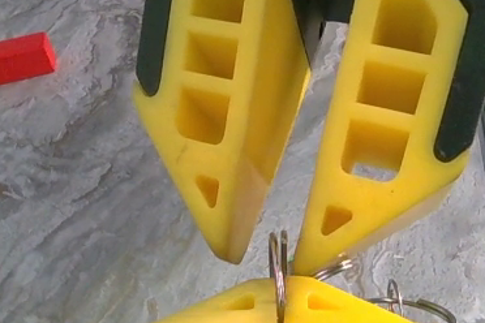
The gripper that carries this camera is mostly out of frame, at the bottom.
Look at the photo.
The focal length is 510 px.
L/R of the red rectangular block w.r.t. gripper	Left.
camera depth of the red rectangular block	18.2 inches.
